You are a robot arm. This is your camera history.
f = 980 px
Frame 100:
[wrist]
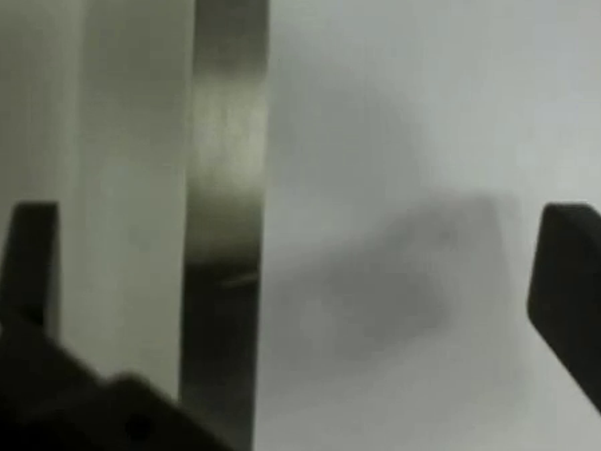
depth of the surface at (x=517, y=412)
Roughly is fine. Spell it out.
twenty centimetres

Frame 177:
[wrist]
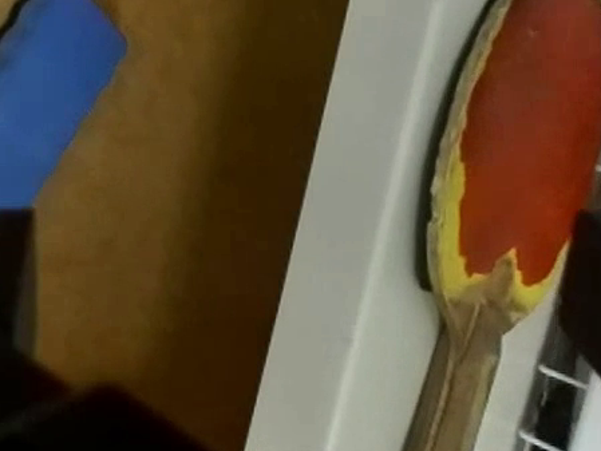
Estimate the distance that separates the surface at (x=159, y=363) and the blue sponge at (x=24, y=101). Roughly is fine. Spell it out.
twenty-one centimetres

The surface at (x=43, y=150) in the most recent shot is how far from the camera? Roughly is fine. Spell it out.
forty-two centimetres

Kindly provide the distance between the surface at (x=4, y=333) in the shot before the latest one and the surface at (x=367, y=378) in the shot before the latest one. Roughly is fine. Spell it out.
ten centimetres

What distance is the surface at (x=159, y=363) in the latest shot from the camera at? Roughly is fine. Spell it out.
fifty-six centimetres

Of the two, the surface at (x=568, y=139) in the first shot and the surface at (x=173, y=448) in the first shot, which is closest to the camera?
the surface at (x=173, y=448) in the first shot

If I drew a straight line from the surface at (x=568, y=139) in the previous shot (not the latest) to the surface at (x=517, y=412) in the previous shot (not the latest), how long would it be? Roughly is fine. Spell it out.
five centimetres

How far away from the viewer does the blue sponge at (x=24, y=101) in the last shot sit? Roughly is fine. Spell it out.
forty centimetres

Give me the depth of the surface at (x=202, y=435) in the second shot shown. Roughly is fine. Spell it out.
sixty-two centimetres

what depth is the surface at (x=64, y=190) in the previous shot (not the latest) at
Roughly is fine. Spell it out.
nineteen centimetres

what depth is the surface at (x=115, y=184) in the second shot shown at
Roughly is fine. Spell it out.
forty-nine centimetres

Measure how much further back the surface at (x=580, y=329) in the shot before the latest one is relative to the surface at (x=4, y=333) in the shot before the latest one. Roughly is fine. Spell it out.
five centimetres

